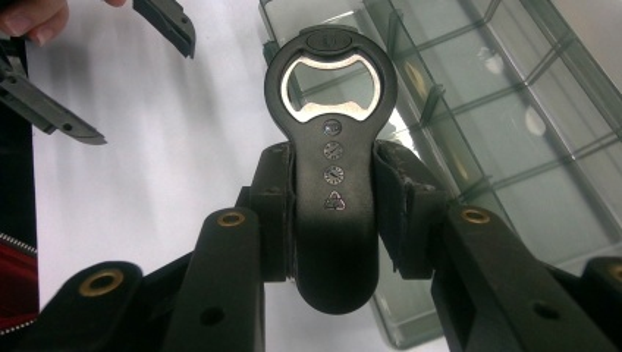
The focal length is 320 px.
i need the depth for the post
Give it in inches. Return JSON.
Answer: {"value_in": null}
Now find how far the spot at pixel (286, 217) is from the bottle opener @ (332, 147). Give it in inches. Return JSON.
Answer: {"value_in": 1.0}
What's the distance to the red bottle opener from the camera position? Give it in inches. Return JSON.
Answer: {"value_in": null}
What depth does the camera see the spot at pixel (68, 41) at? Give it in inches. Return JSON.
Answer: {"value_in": 10.2}
